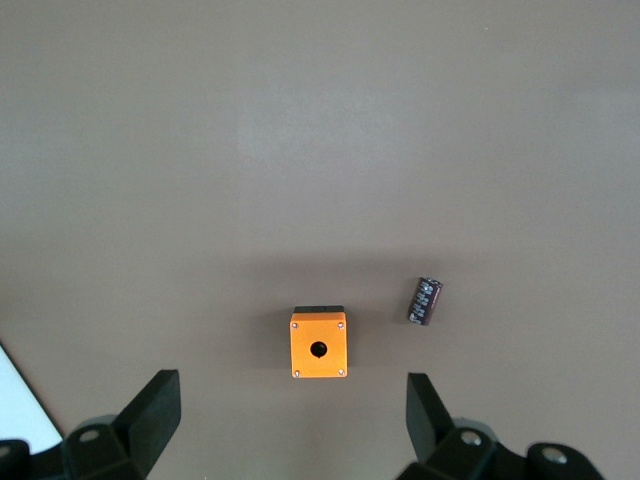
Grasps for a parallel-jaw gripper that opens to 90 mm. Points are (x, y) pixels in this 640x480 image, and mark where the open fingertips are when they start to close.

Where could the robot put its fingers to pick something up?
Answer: [[286, 340], [352, 338]]

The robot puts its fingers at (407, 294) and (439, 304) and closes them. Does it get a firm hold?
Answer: Yes

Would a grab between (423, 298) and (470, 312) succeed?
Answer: No

